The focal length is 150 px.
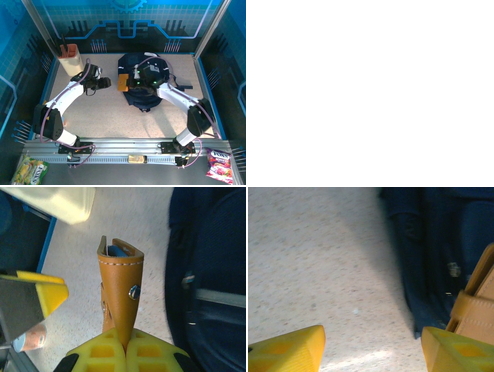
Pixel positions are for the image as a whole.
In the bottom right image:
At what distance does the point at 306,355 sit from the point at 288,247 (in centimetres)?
16.9

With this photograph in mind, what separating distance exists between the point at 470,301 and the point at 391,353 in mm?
189

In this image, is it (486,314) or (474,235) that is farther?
(474,235)

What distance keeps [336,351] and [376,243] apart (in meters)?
0.180

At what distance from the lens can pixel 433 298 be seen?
0.219m

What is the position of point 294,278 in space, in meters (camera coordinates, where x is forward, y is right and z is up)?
(0.201, -0.103, 0.001)

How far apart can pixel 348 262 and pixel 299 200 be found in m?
0.109

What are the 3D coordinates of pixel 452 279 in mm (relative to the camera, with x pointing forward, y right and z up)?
(195, 107, 0)

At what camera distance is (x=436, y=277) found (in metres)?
0.205

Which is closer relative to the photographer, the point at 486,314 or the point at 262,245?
the point at 486,314

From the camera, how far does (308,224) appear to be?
20.9cm

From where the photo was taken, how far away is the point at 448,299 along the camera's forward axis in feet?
0.679

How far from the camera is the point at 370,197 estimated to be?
0.250 meters

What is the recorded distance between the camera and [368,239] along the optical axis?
247 mm

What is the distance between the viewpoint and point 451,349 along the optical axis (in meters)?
0.064

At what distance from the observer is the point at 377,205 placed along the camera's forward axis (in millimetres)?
256
